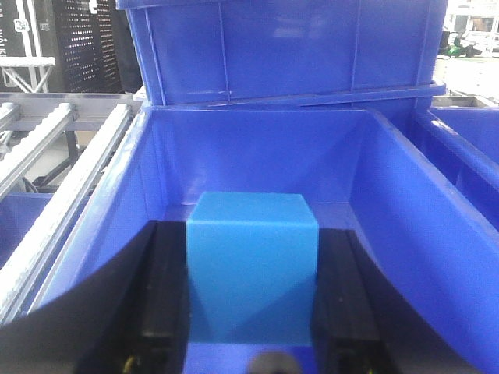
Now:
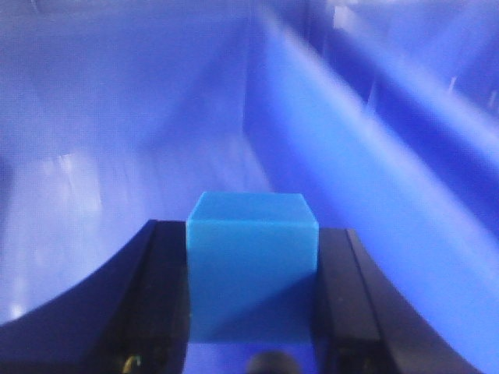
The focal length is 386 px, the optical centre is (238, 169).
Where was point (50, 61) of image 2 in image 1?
[230, 133]
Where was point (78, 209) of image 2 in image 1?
hidden
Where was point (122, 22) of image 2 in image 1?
[280, 113]
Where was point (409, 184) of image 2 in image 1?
[471, 227]
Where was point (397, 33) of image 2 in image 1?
[484, 140]
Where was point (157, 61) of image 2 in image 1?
[296, 140]
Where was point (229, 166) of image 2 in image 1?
[336, 223]
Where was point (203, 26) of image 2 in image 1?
[332, 120]
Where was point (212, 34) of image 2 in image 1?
[337, 126]
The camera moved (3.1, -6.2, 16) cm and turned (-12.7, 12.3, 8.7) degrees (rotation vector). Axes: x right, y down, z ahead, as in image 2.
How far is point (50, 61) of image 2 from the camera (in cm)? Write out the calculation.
Same point in image 1: (230, 133)
Lens distortion: small
Without the rotation = (230, 133) rotated by (12.7, -12.3, -8.7) degrees = (130, 49)
Shift in x = 130 - 50 = 80 px
Pixels from centre = 130 - 238 = -108 px
Depth = (focal length · move right - pixels from centre · move ahead) / shift = (386 · 3.1 - (-108) · 16) / 80 = (1196.6 - (-1728)) / 80 = 2924.6 / 80 = 36.6 cm
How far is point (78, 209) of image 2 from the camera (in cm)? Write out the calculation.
Same point in image 1: hidden, so can't triangulate
Estimated depth ≈ 40.3 cm
